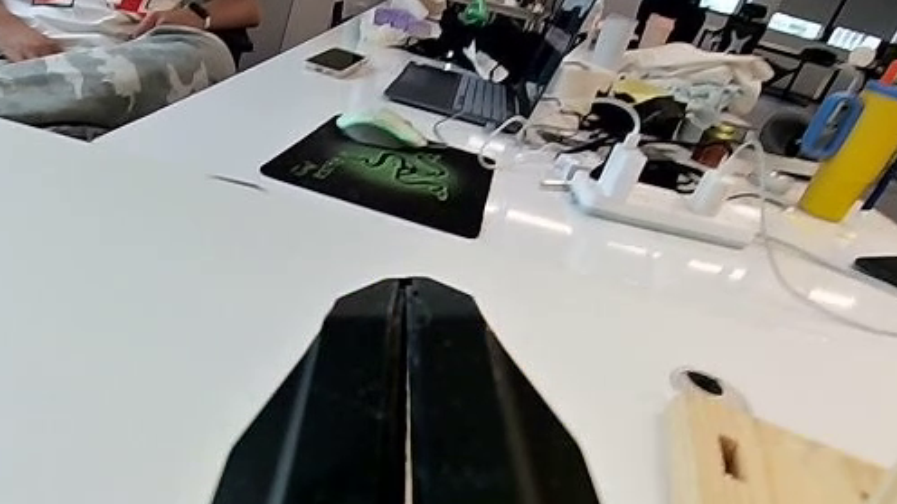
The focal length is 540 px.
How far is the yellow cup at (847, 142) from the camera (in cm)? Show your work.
Physical size ~ 12.6 cm
Opposite edges: (814, 120), (886, 168)
Size in pixels = sqrt((886 - 814)**2 + (168 - 120)**2) = 87 px
Depth = focal length * physical size / size in pixels = 540 * 12.6 / 87 = 78.2 cm
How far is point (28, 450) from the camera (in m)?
0.25
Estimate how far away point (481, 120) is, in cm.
93.6
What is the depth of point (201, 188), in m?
0.51
